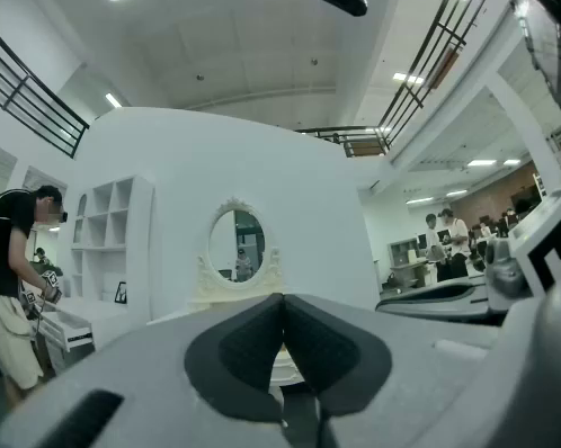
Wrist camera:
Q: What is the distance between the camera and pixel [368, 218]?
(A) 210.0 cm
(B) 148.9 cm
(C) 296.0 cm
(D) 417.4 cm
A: (D)
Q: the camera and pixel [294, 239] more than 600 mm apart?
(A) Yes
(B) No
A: (A)
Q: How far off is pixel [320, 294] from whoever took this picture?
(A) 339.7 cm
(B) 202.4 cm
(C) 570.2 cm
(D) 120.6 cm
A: (D)
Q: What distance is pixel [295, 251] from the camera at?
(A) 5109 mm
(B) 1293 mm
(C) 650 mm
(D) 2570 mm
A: (B)
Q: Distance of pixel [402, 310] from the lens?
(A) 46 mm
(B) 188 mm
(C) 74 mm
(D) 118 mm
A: (D)
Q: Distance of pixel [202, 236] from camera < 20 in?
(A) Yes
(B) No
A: (B)
